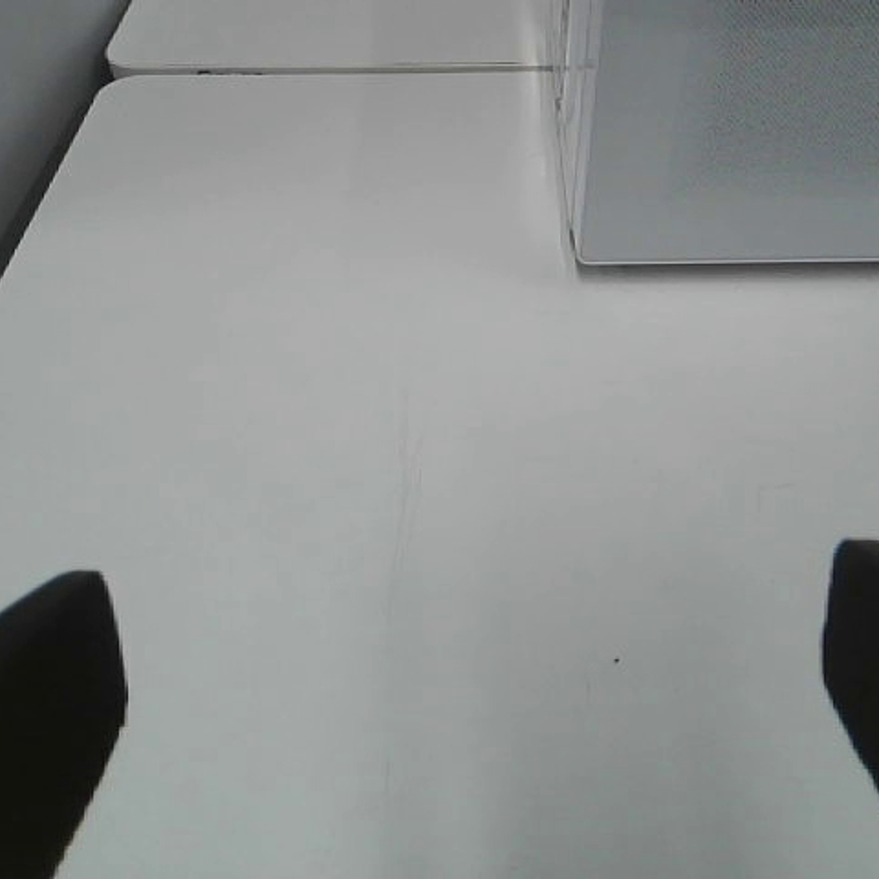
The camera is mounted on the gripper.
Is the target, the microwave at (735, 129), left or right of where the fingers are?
right
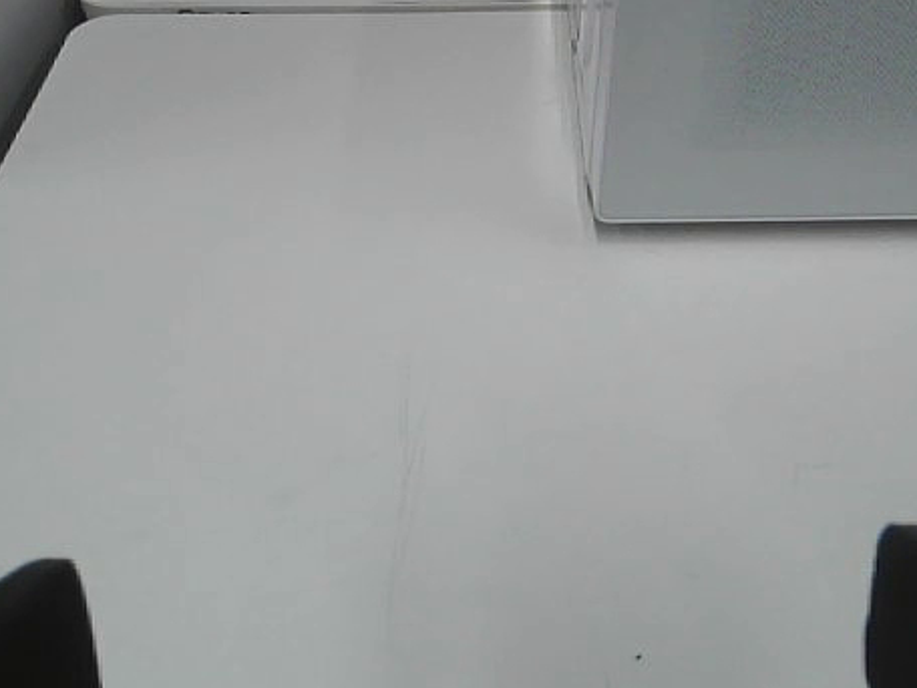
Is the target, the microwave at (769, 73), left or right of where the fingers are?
right
